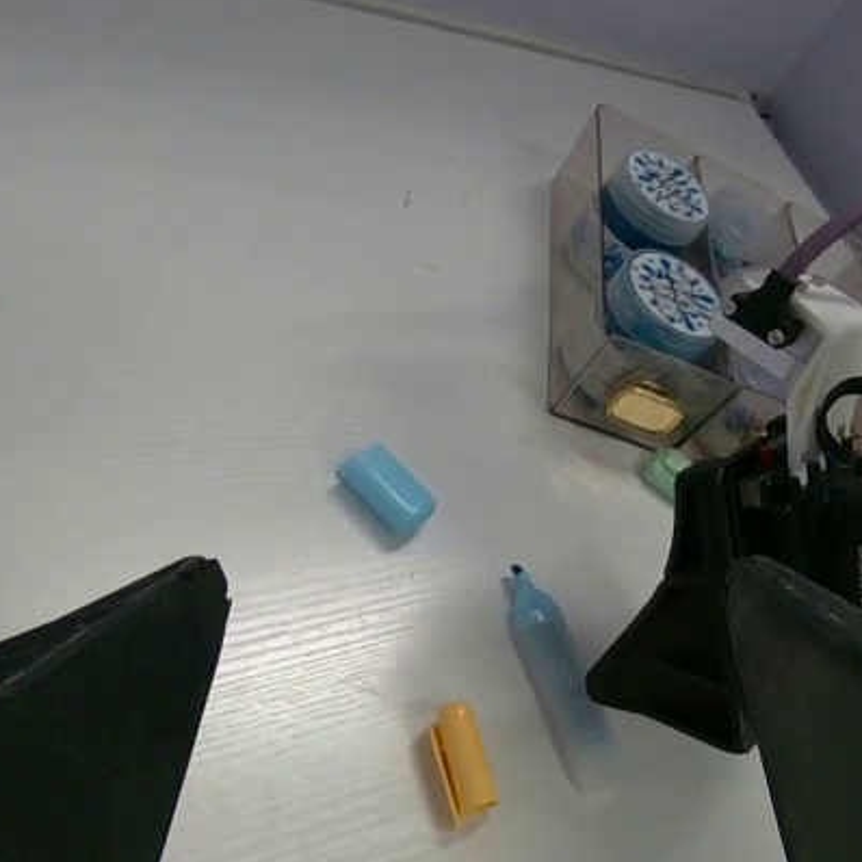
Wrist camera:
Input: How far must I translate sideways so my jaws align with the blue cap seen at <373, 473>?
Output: left 50 millimetres
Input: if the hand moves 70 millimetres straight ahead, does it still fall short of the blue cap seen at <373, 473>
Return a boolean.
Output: true
